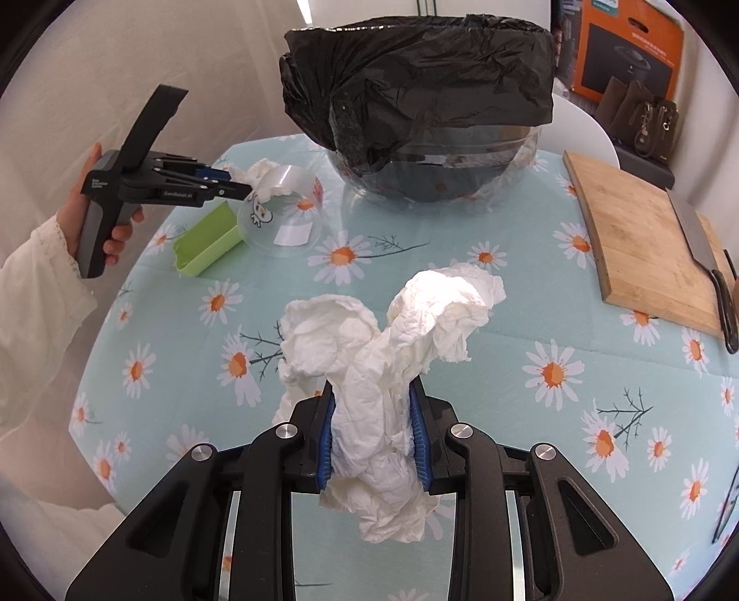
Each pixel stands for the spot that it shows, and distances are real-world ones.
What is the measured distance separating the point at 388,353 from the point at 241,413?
0.159 m

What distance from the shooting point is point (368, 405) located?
0.093 meters

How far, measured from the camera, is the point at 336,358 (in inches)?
4.36

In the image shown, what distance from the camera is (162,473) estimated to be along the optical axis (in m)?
0.174

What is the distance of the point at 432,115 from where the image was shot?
0.484 ft

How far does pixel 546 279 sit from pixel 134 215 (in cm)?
39.1

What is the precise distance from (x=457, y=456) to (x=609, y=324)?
219 millimetres

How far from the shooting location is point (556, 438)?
153mm

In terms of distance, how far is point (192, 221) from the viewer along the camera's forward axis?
1.115 ft

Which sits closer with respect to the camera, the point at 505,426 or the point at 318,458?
the point at 318,458

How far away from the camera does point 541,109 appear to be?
13.4 cm

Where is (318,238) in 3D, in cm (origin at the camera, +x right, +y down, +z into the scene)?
(-4.9, -6.8, 27.4)

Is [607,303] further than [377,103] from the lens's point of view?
Yes

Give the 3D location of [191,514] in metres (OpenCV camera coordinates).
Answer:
(-0.040, 0.047, 0.042)

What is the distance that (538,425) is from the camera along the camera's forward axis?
160 millimetres

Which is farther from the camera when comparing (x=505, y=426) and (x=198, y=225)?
(x=198, y=225)

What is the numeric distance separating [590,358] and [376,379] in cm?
19.2

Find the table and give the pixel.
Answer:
(508,287)
